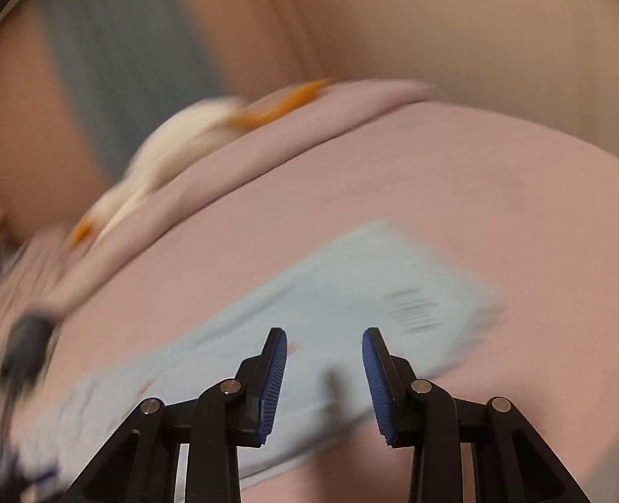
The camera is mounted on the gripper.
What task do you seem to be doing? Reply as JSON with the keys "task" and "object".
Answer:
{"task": "handling or folding a cloth item on a bed", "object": "light blue cloth"}
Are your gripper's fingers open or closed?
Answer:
Your gripper's fingers are open, with a gap between them.
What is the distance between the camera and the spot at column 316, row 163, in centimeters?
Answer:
52.5cm.
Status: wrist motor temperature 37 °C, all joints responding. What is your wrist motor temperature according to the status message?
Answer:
37 °C
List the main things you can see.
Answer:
Gripper fingers, light blue cloth, pink bedding, white and orange plush toy, blue-grey curtain
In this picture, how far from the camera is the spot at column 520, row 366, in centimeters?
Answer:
13.2cm.
